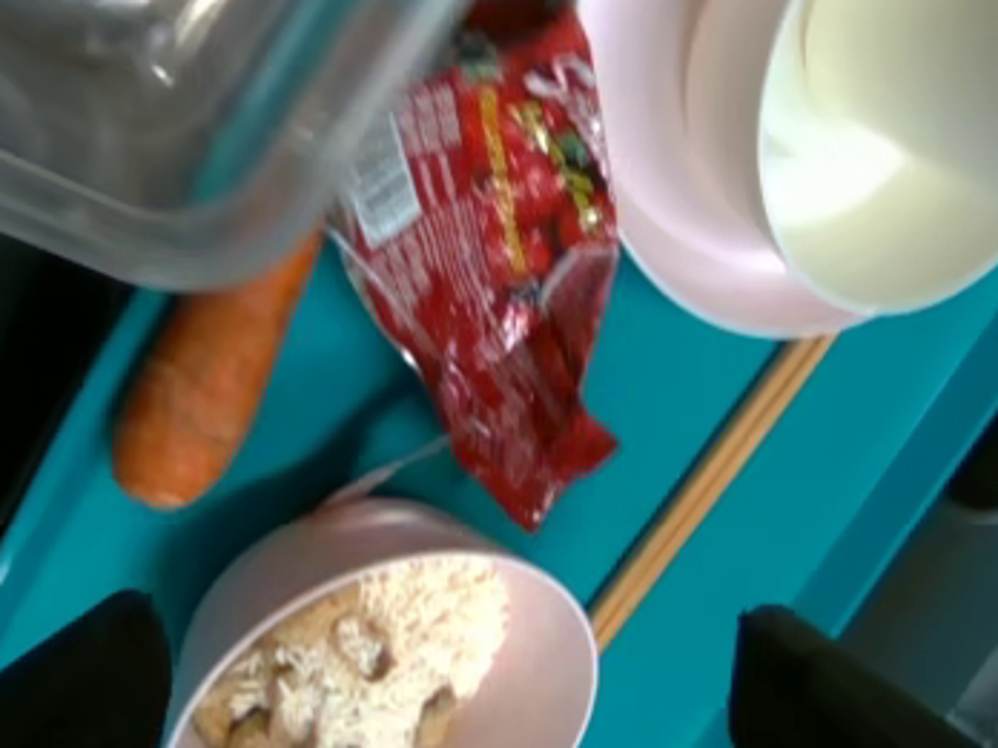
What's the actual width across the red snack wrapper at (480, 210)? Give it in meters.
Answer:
around 0.065m
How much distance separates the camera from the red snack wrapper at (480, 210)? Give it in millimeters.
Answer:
around 226mm
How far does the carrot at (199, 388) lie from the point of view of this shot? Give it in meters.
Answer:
around 0.205m
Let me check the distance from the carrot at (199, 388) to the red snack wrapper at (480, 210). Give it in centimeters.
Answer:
around 7.8cm
